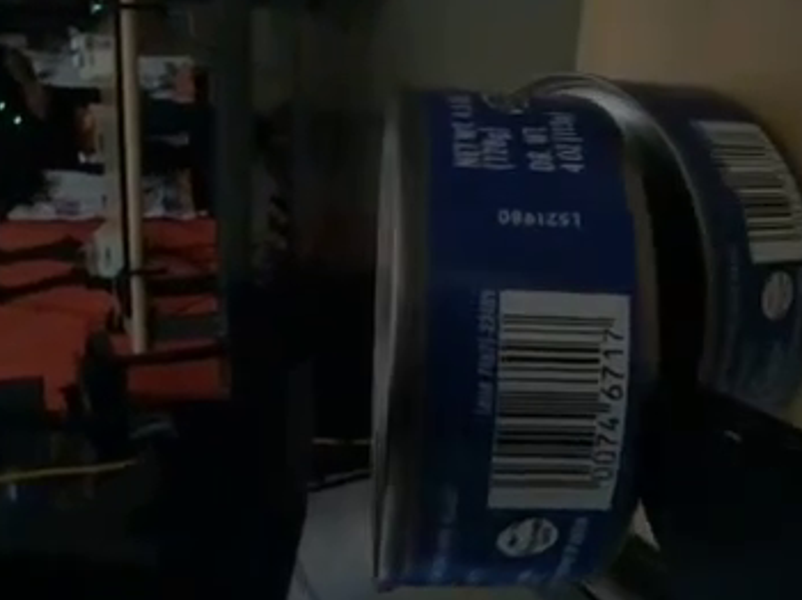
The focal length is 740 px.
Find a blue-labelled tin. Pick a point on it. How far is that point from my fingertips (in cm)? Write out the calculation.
Where the fingertips would meet: at (488, 392), depth ≈ 11.0 cm
Blue-labelled tin: at (519, 310), depth ≈ 9.3 cm
Ahead = object depth − fingertip depth = 9.3 − 11.0 = -1.7 cm
Right of the fingertips ≈ 0.2 cm
Down from the fingertips ≈ -1.3 cm
Distance = √(ahead² + right² + down²) = √((-1.7)² + 0.2² + (-1.3)²) = 2.1 cm
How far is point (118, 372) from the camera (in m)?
2.543
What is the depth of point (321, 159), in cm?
258.7
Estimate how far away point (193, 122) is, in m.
2.672
